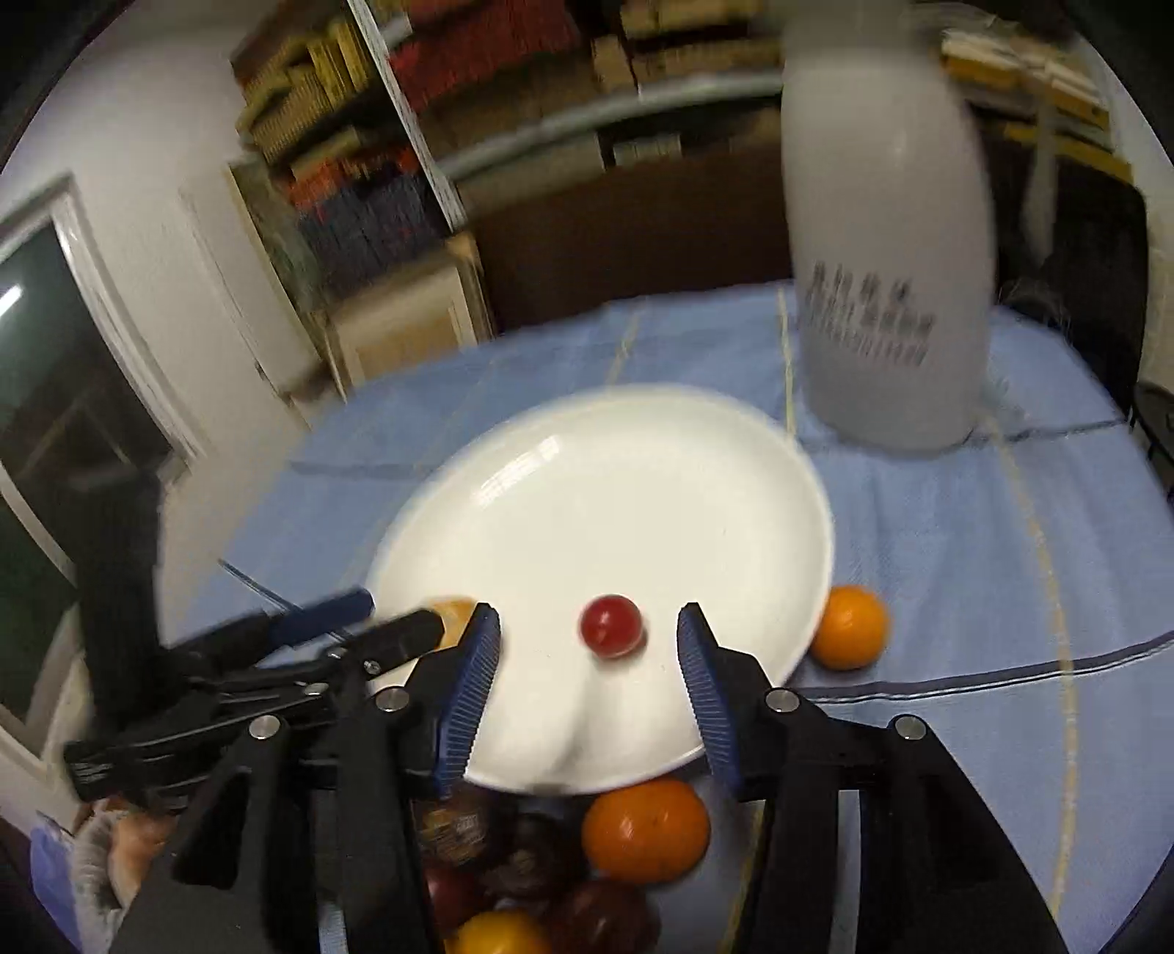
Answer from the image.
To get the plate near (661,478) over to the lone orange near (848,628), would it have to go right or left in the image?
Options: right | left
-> right
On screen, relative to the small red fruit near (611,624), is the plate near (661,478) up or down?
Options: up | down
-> up
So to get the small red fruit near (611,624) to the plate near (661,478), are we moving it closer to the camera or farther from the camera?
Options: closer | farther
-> farther
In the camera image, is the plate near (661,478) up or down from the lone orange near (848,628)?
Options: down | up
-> up
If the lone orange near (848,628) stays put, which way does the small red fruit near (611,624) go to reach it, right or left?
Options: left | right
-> right
